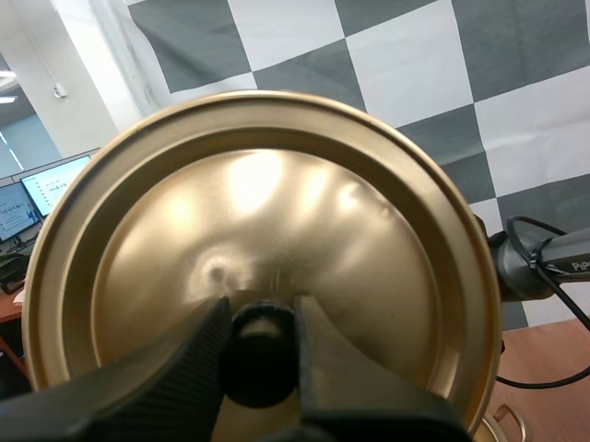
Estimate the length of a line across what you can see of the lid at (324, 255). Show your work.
Physical size ≈ 16.9 cm
Edges: (43, 228), (493, 272)
Size in the image = sqrt((493 - 43)^2 + (272 - 228)^2) = 452 px
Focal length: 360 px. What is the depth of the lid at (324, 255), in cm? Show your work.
Distance from the camera = focal length * physical size / size in the image = 360 * 16.9 / 452 = 13.5 cm
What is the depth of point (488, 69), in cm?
53.3
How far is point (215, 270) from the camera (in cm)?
14.0
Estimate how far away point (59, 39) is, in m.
2.809
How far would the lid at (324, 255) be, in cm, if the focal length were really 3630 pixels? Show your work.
Distance from the camera = focal length * physical size / size in the image = 3630 * 16.9 / 452 = 135.7 cm
